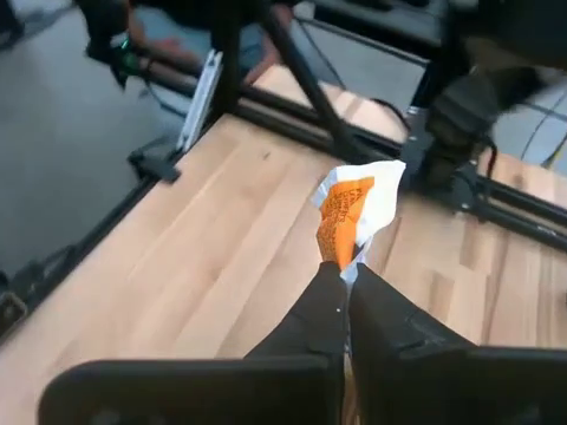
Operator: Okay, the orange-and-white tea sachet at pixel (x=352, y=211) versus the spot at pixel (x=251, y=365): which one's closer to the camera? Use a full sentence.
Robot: From the camera's viewpoint, the closer of the orange-and-white tea sachet at pixel (x=352, y=211) and the spot at pixel (x=251, y=365) is the spot at pixel (x=251, y=365).
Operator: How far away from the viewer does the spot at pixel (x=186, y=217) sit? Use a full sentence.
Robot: The scene depth at the spot at pixel (x=186, y=217) is 52 centimetres.
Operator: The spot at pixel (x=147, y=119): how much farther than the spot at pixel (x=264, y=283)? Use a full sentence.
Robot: Compared with the spot at pixel (x=264, y=283), the spot at pixel (x=147, y=119) is farther from the lens by 135 centimetres.
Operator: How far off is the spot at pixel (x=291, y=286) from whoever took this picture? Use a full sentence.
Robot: In this image, the depth of the spot at pixel (x=291, y=286) is roughly 47 centimetres.
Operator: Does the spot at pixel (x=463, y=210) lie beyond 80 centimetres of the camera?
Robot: No.
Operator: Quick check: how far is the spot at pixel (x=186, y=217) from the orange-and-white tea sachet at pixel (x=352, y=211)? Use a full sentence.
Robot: Measured point to point, the spot at pixel (x=186, y=217) and the orange-and-white tea sachet at pixel (x=352, y=211) are 43 centimetres apart.
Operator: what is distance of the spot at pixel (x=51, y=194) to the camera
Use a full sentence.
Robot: The spot at pixel (x=51, y=194) is at a depth of 151 centimetres.
